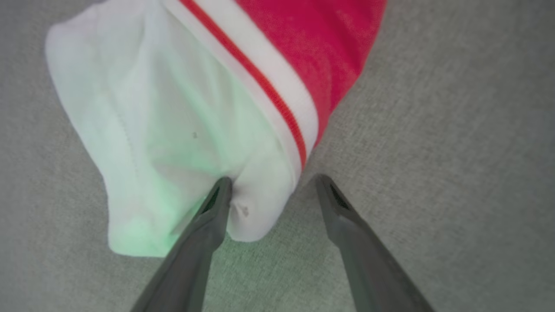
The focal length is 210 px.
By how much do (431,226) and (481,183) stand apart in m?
0.031

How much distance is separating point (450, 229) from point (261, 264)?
4.04 inches

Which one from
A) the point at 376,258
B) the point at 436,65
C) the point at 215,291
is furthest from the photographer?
the point at 215,291

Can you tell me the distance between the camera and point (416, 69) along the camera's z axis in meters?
0.093

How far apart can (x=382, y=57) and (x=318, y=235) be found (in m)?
0.093

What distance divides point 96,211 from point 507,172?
0.246 metres

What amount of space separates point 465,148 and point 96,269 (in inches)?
10.17

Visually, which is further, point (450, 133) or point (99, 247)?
point (99, 247)

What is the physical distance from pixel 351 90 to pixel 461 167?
0.064 meters

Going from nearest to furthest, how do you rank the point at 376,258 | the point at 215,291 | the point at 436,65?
the point at 376,258 → the point at 436,65 → the point at 215,291

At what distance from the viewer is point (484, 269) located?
0.357 feet

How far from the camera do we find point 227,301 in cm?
13.7

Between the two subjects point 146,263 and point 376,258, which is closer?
point 376,258

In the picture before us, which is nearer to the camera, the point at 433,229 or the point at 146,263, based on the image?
the point at 433,229

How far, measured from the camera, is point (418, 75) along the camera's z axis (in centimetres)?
9.4

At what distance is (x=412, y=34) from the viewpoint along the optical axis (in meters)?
0.091

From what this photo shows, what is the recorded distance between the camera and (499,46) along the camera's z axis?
0.285 feet

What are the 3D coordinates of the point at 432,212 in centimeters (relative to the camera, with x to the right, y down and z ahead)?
(7.7, 3.1, 10.5)

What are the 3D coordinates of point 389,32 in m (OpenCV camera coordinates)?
(0.049, -0.051, 0.092)

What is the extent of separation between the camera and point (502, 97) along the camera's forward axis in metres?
0.091

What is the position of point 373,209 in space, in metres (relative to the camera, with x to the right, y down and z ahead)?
(0.048, 0.030, 0.107)

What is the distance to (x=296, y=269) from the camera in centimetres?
12.1

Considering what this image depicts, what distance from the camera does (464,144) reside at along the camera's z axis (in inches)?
3.81
